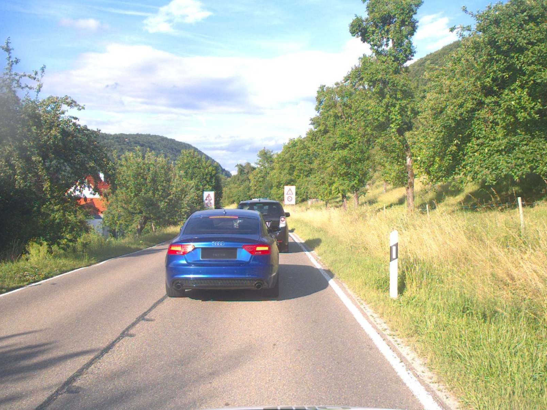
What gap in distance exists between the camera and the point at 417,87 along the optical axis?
2320 centimetres

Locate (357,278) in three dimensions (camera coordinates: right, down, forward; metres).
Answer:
(1.61, 1.34, 10.56)

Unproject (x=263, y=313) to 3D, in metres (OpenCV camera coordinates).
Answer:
(-0.15, 1.44, 7.67)

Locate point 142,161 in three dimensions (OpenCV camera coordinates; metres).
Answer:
(-9.68, -3.05, 40.89)

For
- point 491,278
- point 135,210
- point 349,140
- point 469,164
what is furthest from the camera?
point 135,210

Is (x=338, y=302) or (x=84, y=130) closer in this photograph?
(x=338, y=302)

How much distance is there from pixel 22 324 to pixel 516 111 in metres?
14.7

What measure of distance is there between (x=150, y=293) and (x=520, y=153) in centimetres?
1225

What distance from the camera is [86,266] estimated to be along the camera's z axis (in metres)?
14.8

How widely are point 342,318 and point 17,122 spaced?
1592 centimetres

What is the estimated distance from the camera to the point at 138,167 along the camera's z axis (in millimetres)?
40077

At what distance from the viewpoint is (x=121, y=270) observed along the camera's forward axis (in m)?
13.0

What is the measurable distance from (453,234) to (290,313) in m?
5.03

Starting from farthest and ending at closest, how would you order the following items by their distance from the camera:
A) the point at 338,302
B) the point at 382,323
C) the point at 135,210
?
1. the point at 135,210
2. the point at 338,302
3. the point at 382,323

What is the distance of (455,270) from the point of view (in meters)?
9.50

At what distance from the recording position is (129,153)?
42.2 m

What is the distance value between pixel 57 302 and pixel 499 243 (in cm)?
749

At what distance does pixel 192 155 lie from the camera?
2807 inches

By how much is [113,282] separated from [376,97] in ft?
47.3

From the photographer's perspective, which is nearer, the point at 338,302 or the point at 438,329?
the point at 438,329

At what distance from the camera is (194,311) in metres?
7.88

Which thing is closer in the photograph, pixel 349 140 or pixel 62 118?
pixel 62 118

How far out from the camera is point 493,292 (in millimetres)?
7521
